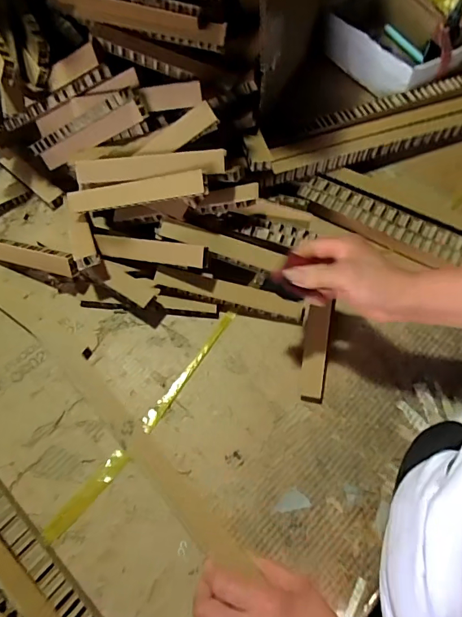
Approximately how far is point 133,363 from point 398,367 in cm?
34.3

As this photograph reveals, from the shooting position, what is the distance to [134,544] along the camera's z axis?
480 millimetres

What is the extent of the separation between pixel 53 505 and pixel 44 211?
0.423 m

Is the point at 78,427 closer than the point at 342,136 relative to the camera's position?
Yes

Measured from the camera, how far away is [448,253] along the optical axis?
0.594 meters

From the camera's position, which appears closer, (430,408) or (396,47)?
(430,408)

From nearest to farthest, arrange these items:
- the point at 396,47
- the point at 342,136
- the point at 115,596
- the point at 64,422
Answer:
1. the point at 115,596
2. the point at 64,422
3. the point at 342,136
4. the point at 396,47

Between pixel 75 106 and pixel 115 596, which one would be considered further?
pixel 75 106

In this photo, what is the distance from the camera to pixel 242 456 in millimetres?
520

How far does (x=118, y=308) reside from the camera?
1.923 feet

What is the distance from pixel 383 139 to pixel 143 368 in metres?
0.488

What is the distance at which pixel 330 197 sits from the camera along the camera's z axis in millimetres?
632

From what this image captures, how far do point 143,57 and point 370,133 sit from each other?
353 mm

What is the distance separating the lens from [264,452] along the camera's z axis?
0.521 metres

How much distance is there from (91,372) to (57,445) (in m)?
0.095

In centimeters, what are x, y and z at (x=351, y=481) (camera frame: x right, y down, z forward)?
(13.8, 19.9, 51.0)

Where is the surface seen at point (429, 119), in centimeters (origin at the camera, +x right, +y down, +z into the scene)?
(30.9, -29.5, 67.8)

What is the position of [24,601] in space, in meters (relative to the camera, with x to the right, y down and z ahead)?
(-0.207, 0.291, 0.427)

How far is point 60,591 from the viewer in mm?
444

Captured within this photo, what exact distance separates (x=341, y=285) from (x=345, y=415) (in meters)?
0.189

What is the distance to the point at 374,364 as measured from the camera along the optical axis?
56.6 centimetres

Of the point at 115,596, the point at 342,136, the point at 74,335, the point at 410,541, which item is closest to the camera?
the point at 410,541

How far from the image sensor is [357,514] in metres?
0.497
